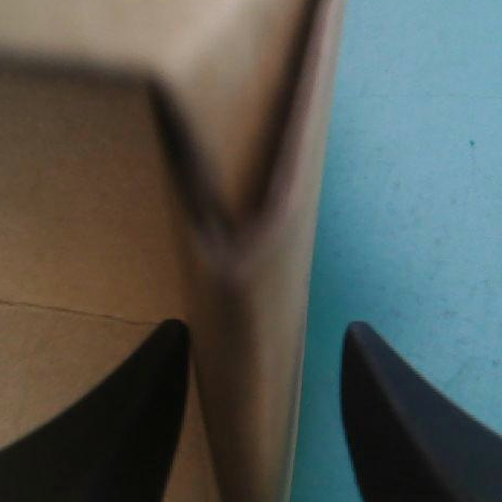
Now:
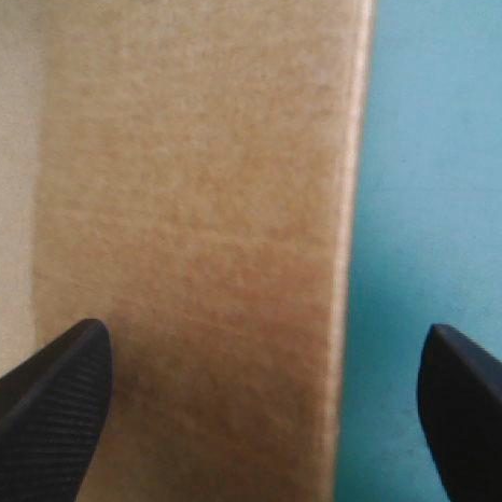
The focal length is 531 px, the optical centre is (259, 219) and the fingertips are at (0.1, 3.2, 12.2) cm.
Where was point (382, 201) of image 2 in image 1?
[368, 105]
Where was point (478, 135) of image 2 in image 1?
[451, 48]
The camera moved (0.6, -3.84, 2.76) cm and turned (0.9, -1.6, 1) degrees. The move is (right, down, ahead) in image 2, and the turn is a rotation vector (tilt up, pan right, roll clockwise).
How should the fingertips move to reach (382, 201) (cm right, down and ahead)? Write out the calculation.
Same point in image 1: (368, 105)
Lens distortion: small
Corrected for the turn = (368, 105) rotated by (-0.9, 1.6, -1) degrees = (381, 111)
Parallax in y = 111 - 201 = -90 px
Pixels from centre = 111 - 219 = -108 px
Depth = (focal length * move down - pixels from centre * move ahead) / parallax = (531 * (-3.84) - (-108) * 2.76) / (-90) = (-2039.04 - (-298.08)) / (-90) = -1740.96 / (-90) = 19.3 cm
Right of the camera = (x - centre x) * depth / focal length = (382 - 259) * 19.3 / 531 = 4.5 cm
Down from the camera = (y - centre y) * depth / focal length = (201 - 219) * 19.3 / 531 = -0.7 cm
Offset = (right, down, depth) - fingertips = (4.5, -0.7, 19.3) - (0.1, 3.2, 12.2) = (4.4, -3.9, 7.1) cm
Between the fingers? no
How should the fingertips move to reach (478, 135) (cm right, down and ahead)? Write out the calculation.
Same point in image 1: (451, 48)
Lens distortion: small
Corrected for the turn = (451, 48) rotated by (-0.9, 1.6, -1) degrees = (464, 52)
Parallax in y = 52 - 135 = -83 px
Pixels from centre = 52 - 219 = -167 px
Depth = (focal length * move down - pixels from centre * move ahead) / parallax = (531 * (-3.84) - (-167) * 2.76) / (-83) = (-2039.04 - (-460.92)) / (-83) = -1578.12 / (-83) = 19.0 cm
Right of the camera = (x - centre x) * depth / focal length = (478 - 259) * 19.0 / 531 = 7.8 cm
Down from the camera = (y - centre y) * depth / focal length = (135 - 219) * 19.0 / 531 = -3.0 cm
Offset = (right, down, depth) - fingertips = (7.8, -3.0, 19.0) - (0.1, 3.2, 12.2) = (7.7, -6.2, 6.8) cm
Between the fingers? no
